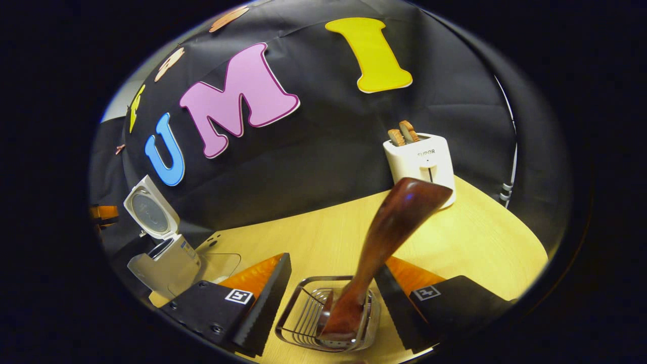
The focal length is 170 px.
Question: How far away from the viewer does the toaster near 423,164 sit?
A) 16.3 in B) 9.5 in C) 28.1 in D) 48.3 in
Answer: B

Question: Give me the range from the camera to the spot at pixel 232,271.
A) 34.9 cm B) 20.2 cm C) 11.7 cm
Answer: A

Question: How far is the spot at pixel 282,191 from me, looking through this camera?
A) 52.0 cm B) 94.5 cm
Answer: A

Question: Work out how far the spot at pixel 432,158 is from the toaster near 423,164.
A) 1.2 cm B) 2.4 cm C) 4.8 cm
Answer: B

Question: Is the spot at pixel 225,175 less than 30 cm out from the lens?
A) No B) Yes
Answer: A

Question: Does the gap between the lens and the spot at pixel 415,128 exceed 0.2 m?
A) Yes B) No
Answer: A

